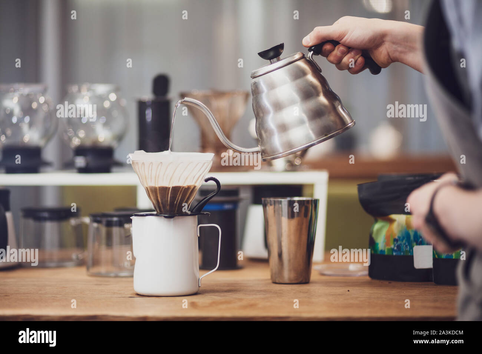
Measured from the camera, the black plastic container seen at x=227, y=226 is 1.33 m away.
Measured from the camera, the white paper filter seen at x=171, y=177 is 1.09 m away.
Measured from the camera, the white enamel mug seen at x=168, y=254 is 1.08 m away.
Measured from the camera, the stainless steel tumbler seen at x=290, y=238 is 1.17 m away.
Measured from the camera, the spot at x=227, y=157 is 1.49 m away.
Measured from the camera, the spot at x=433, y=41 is 0.88 m away.
